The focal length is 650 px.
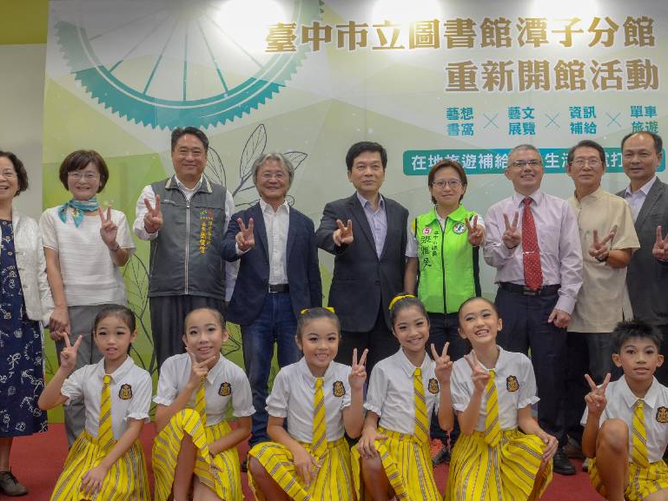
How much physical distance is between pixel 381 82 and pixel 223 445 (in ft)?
9.25

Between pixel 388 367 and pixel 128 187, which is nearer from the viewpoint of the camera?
pixel 388 367

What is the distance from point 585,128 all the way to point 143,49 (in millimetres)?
3107

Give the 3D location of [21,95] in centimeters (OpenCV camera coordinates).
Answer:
(-265, -131, 562)

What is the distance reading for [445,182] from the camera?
3.23m

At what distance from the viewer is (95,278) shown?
314 cm

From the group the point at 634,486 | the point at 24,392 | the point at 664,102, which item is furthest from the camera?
the point at 664,102

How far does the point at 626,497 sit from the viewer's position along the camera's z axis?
243 centimetres

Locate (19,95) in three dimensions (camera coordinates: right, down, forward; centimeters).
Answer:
(-266, -132, 562)

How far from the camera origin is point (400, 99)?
14.7 ft

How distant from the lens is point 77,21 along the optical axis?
4.58 meters

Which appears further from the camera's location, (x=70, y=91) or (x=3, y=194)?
(x=70, y=91)

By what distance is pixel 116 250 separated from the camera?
124 inches

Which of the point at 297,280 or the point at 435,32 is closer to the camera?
the point at 297,280

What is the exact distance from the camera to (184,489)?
8.19 feet

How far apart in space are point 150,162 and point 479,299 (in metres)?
2.77

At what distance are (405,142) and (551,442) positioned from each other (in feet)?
8.46

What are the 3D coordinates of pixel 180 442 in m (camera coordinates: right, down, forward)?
(-0.58, 0.73, 2.48)

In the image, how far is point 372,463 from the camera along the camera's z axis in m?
2.40

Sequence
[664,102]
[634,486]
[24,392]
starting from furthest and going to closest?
[664,102]
[24,392]
[634,486]

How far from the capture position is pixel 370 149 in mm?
3311

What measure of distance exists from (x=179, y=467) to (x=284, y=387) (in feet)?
1.62

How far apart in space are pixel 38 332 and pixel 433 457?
201 centimetres
